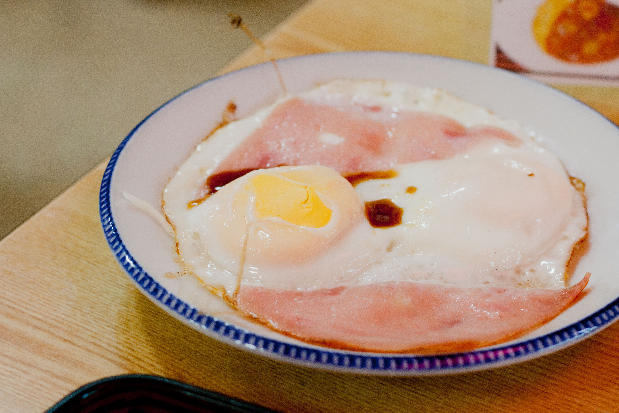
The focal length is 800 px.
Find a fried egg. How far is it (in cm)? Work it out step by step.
Position in the image: (379, 223)
Edge pixels: (162, 198), (583, 232)
Apparent size = √((583 - 162)² + (232 - 198)²) = 422 px
Physical size ≈ 16.7 cm
Depth = focal length · physical size / apparent size = 800 · 16.7 / 422 = 31.7 cm
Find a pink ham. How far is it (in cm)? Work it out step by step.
Position in the image: (407, 313)
Edge pixels: (243, 310), (580, 292)
Apparent size = √((580 - 243)² + (310 - 292)²) = 337 px
Physical size ≈ 11.9 cm
Depth = focal length · physical size / apparent size = 800 · 11.9 / 337 = 28.2 cm
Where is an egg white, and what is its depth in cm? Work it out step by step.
Position in the image: (435, 225)
Edge pixels: (165, 213), (583, 206)
Apparent size = √((583 - 165)² + (213 - 206)²) = 418 px
Physical size ≈ 16.6 cm
Depth = focal length · physical size / apparent size = 800 · 16.6 / 418 = 31.8 cm
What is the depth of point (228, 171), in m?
0.343
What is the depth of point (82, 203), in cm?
35.4
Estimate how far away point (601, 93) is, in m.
0.451
